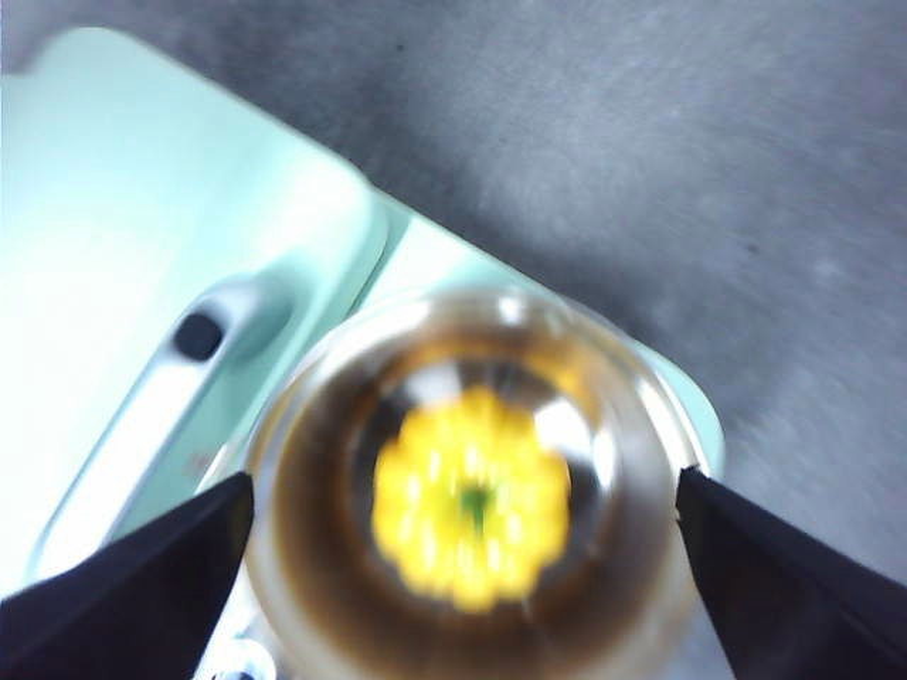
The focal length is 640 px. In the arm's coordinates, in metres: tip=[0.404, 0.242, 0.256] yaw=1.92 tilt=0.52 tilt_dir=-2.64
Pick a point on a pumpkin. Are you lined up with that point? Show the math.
Pumpkin: pixel (471, 499)
Where the gripper would land: (490, 462)
Offset right in the picture ≈ -0.007 m
Offset up in the picture ≈ -0.013 m
Picture right, in the arm's axes = (cos(yaw), sin(yaw)) = (cos(1.92), sin(1.92)) = (-0.342, 0.940)
Picture up, in the arm's axes = (-sin(yaw), cos(yaw)) = (-0.940, -0.342)
Move = offset right * picture right + offset up * picture up = -0.007 * (-0.342, 0.940) + (-0.013) * (-0.940, -0.342) = (0.015, -0.002) m
Target = tip + move = (0.404, 0.242) + (0.015, -0.002) = (0.419, 0.240) m
Length of the move = sqrt(0.015^2 + (-0.002)^2) = 0.015 m
Lined up (within 0.02 m)? 0.015 < 0.02, so yes
